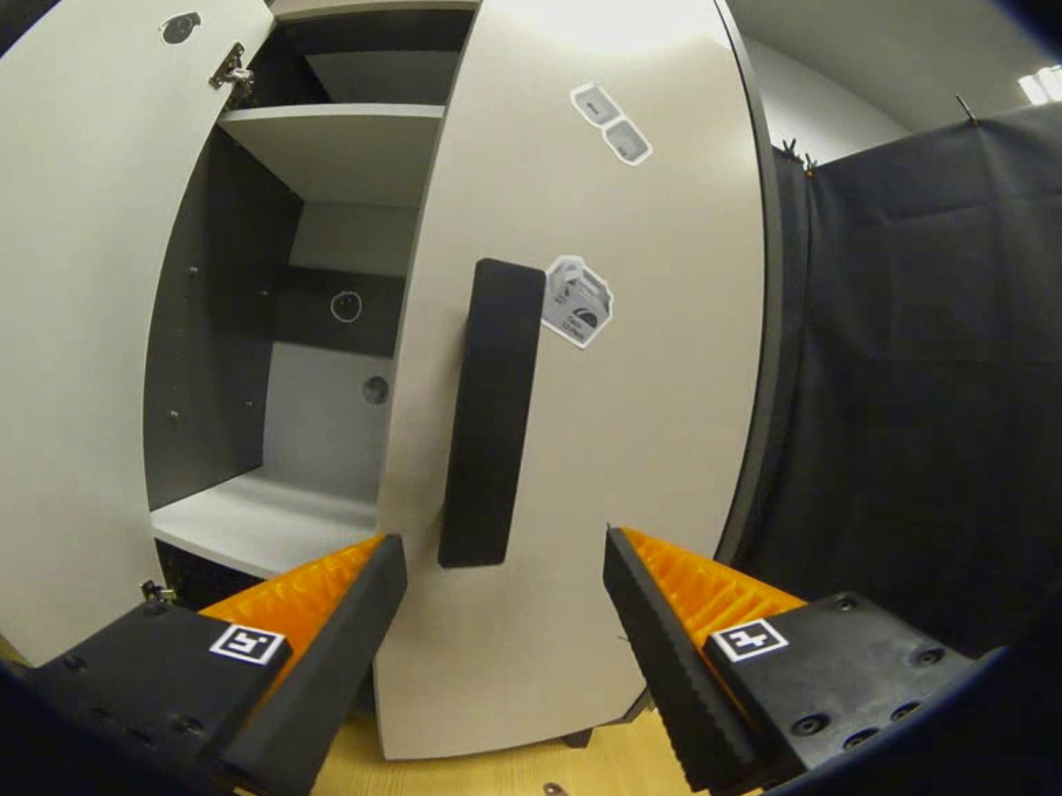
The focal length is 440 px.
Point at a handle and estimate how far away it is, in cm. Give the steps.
Pixel: (498, 371)
Endpoints: (456, 412), (526, 421)
Apparent size = sqrt((526 - 456)^2 + (421 - 412)^2) = 71 px
Physical size ≈ 2.8 cm
Depth = focal length * physical size / apparent size = 440 * 2.8 / 71 = 17.4 cm
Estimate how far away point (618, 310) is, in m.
0.237
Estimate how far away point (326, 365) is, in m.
0.551
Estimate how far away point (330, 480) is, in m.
0.544
